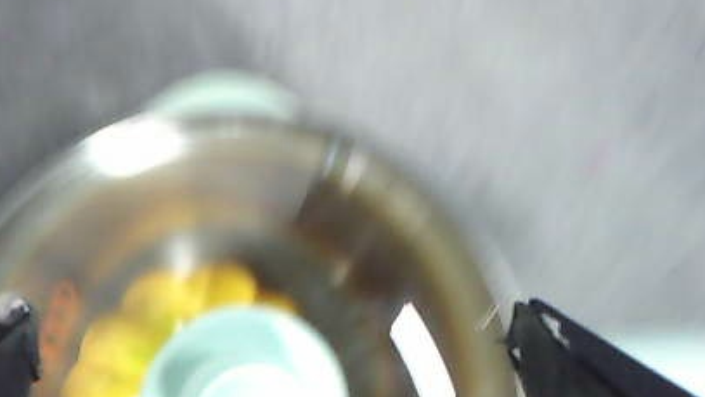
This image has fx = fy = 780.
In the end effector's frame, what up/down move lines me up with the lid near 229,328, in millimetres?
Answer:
down 37
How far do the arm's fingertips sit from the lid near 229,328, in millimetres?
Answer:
67
